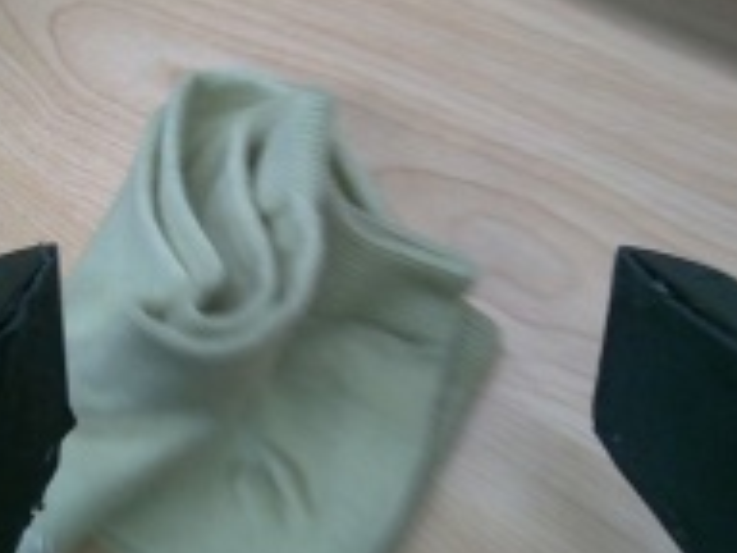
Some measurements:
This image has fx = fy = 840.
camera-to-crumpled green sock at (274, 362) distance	15.6 centimetres
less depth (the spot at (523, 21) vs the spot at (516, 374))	the spot at (516, 374)
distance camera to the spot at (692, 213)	16.0 centimetres
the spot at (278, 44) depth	18.9 centimetres
